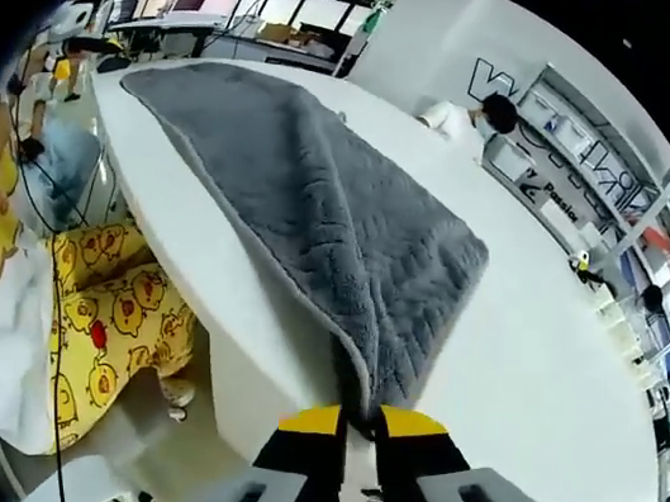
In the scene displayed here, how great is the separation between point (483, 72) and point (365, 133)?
310.1 centimetres

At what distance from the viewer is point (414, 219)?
10.40 inches

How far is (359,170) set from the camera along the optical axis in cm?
30.2

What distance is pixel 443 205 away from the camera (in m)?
0.354

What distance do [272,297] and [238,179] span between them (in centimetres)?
11.5

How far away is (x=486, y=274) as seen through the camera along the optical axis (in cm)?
28.9

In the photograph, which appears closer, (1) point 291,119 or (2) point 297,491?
(2) point 297,491

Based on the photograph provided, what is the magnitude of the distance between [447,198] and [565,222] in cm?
247.4

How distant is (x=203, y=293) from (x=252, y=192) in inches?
3.90

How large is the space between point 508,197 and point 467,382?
91.8 cm

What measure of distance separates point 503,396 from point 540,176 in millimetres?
2939

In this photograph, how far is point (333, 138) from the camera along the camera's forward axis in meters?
0.342

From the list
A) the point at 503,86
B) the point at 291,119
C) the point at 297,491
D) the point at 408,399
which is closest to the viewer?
the point at 297,491

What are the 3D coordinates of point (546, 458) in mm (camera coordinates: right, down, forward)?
(180, 177, 120)

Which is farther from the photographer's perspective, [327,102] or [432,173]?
[327,102]

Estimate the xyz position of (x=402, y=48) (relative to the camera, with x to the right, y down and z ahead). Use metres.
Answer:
(0.712, -2.474, 2.461)

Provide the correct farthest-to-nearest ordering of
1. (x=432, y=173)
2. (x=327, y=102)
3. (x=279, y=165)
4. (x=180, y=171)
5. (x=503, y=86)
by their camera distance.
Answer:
(x=503, y=86) → (x=327, y=102) → (x=432, y=173) → (x=279, y=165) → (x=180, y=171)

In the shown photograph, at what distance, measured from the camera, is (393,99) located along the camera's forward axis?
2850mm

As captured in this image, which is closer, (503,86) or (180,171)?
(180,171)

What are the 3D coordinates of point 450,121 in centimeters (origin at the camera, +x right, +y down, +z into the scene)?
(64.0, -77.3, 131.2)

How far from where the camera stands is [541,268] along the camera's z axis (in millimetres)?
442

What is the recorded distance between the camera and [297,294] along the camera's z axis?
0.149 m

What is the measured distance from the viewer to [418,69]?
100.45 inches
